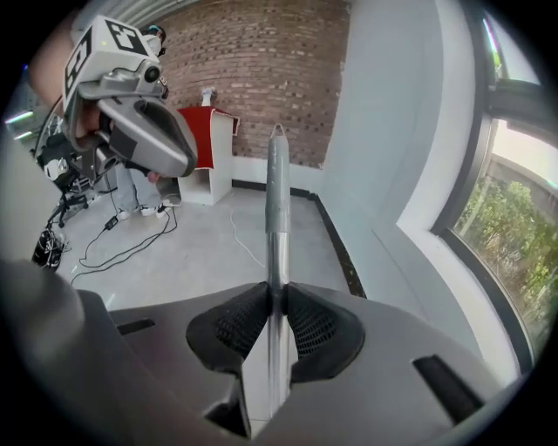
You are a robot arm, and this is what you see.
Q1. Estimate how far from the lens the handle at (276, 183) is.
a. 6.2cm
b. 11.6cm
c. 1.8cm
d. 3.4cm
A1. b

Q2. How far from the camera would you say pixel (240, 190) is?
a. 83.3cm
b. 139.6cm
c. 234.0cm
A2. b

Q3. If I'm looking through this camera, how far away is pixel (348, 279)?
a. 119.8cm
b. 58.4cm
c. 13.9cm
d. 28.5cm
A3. b

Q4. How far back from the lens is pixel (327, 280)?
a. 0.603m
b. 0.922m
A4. a

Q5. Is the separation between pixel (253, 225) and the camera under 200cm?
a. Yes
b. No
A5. a

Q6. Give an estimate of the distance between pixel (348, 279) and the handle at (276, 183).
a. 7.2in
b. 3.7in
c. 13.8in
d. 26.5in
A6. d

